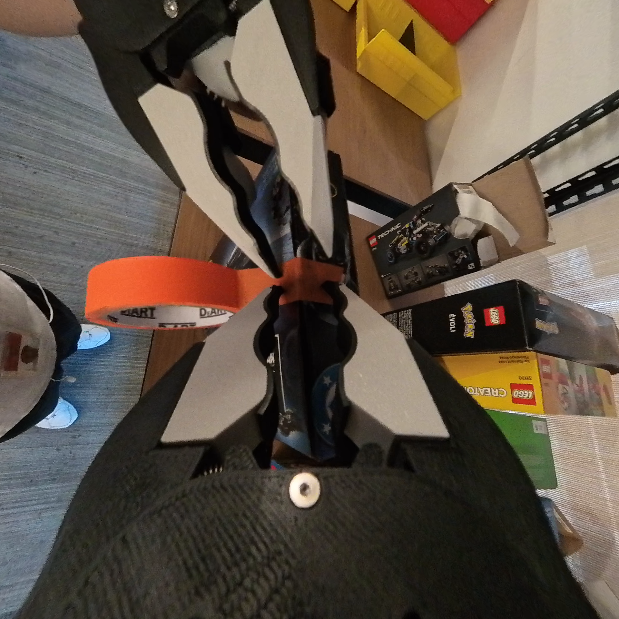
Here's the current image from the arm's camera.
Q1. From this vantage point, how far off is the roll seen at column 161, row 284?
A1. 138mm

Q2. Let me know the depth of pixel column 109, row 351.
A2. 1249mm

Q3. Tell me the distance between the camera and pixel column 127, row 198.
A3. 1433mm

Q4. Please compute the straight-line distance between pixel column 469, row 175 and the roll seen at column 161, row 284.
A4. 772mm

